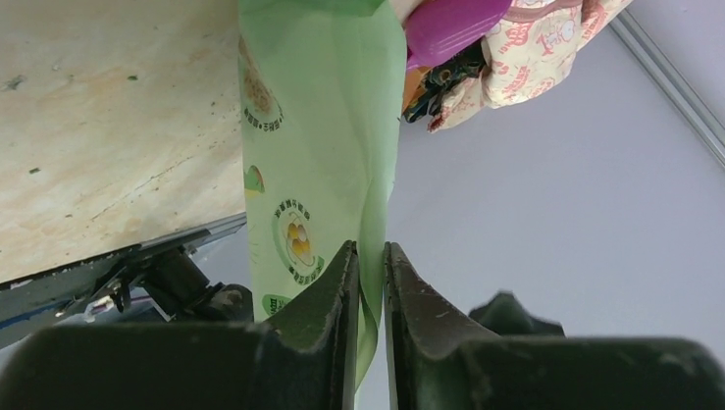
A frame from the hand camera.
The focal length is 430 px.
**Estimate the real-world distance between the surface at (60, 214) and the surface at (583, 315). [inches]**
33.3

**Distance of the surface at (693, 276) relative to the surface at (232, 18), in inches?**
36.6

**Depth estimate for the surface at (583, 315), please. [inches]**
31.8

